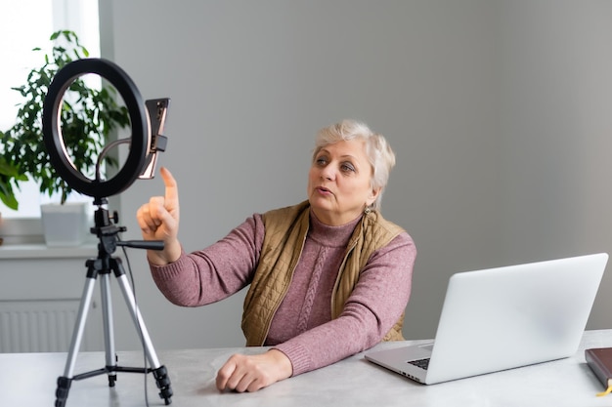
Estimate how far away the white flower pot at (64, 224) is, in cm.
326.4
